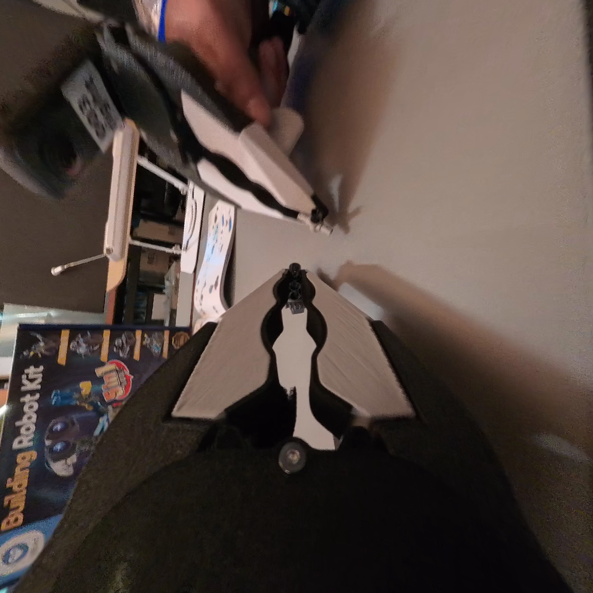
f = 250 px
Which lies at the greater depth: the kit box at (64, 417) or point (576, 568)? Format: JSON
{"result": "kit box at (64, 417)"}
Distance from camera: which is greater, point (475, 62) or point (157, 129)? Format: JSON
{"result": "point (157, 129)"}
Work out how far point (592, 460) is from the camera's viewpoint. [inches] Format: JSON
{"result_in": 2.7}
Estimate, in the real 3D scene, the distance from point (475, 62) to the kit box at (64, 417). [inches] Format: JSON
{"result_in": 21.2}
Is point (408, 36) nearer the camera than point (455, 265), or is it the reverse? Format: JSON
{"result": "point (455, 265)"}
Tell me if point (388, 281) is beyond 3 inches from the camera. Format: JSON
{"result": true}
